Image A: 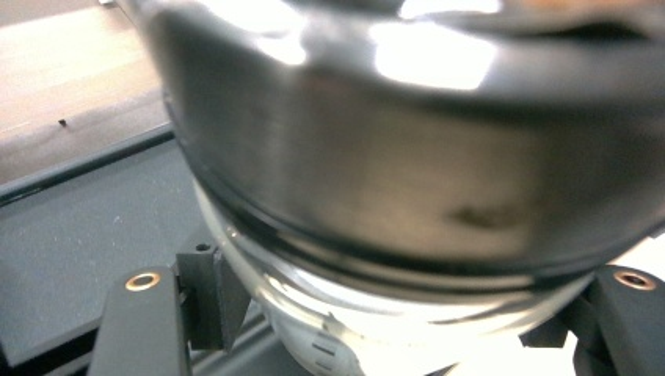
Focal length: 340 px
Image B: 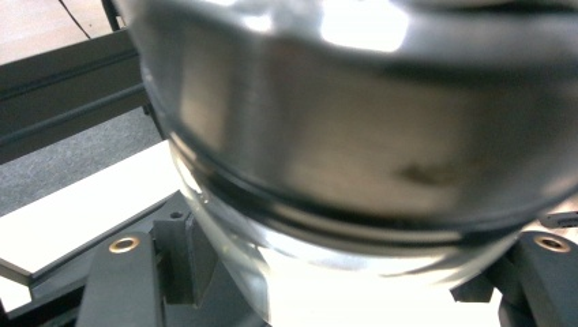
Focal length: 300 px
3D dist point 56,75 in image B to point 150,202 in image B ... 193 mm
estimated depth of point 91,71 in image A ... 1220 mm
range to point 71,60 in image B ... 204 mm
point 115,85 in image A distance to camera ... 1344 mm
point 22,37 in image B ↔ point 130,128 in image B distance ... 483 mm
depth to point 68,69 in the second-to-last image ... 1163 mm
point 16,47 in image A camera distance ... 1035 mm
